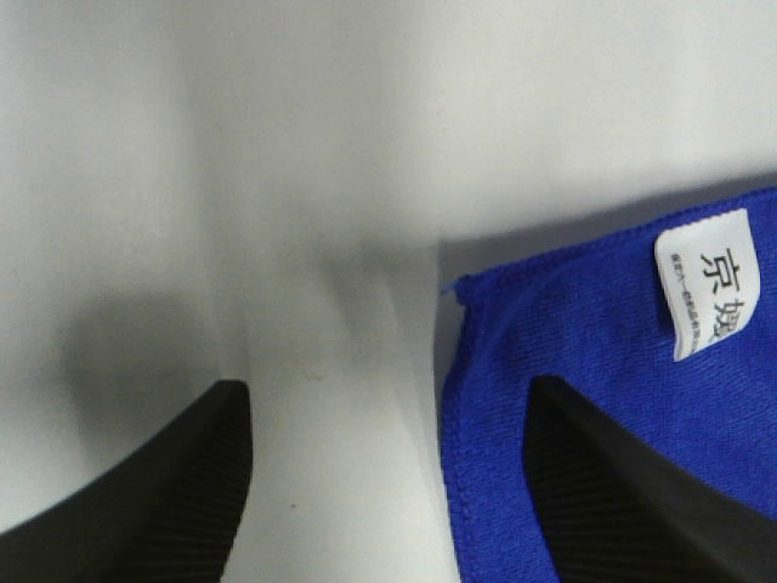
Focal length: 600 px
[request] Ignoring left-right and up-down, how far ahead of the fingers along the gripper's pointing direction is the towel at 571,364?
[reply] around 23 millimeters
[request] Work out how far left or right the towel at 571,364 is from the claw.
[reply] right 45 millimeters
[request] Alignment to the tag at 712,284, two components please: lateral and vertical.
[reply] right 76 millimeters / up 19 millimeters
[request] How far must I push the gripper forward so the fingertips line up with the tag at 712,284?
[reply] around 26 millimeters
